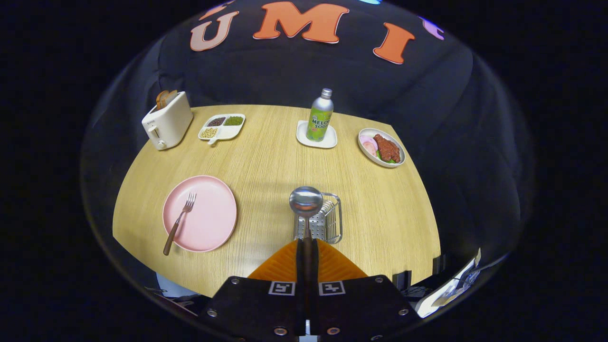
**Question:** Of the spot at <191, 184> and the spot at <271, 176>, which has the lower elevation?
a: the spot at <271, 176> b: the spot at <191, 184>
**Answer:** a

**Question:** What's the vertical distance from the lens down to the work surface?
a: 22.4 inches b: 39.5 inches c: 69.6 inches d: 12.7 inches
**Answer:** d

